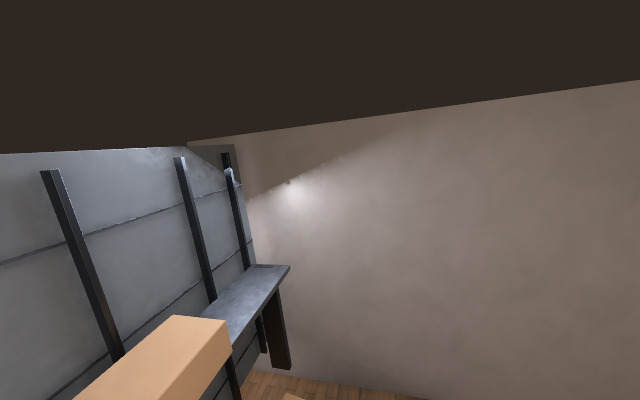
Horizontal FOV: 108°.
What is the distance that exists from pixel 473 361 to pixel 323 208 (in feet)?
6.018

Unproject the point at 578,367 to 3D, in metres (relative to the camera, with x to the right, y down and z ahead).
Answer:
(1.986, 1.287, 1.801)

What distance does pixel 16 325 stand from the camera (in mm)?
728

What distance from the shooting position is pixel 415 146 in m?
1.700

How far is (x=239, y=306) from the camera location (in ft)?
4.536

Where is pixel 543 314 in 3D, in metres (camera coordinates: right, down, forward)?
(1.686, 0.864, 1.768)

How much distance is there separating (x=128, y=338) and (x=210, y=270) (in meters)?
0.479

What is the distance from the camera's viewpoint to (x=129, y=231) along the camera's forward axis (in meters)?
1.060

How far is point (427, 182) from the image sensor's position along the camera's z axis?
5.710 ft

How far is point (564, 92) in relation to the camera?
141.9cm

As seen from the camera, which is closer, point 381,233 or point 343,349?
point 381,233

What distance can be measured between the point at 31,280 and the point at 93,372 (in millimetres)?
437

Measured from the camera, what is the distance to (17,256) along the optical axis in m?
0.723

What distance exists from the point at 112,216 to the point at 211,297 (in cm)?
74.2

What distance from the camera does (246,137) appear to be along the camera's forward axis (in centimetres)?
201.4

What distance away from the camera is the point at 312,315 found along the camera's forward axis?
7.585 feet

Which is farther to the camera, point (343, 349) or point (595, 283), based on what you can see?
point (343, 349)

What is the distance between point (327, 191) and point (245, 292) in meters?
0.967

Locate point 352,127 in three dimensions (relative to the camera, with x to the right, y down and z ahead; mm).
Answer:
(246, -549, 1776)

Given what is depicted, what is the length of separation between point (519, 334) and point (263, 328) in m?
2.111
